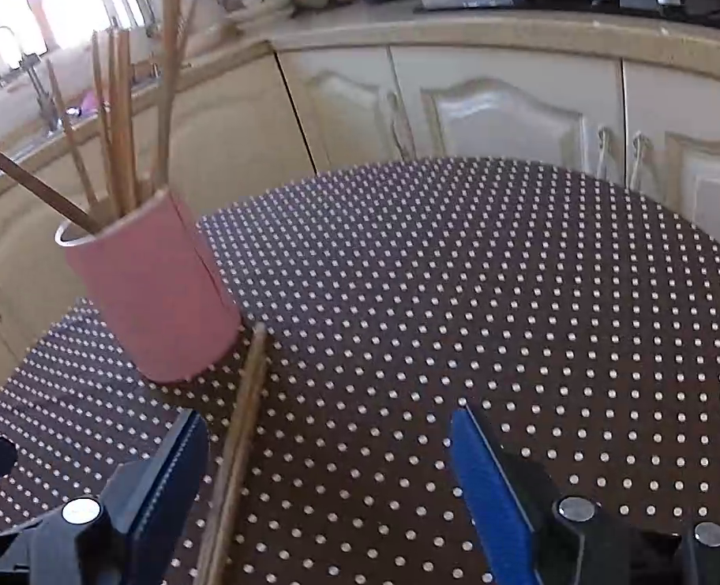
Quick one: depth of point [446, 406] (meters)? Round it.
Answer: about 0.23 meters
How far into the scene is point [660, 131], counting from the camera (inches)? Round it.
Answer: about 17 inches
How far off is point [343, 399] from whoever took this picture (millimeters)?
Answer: about 247 millimeters
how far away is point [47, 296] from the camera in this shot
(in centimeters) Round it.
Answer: about 90 centimeters
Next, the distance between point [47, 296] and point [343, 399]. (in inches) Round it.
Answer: about 37 inches
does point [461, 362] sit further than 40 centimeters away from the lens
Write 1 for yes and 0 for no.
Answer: 0
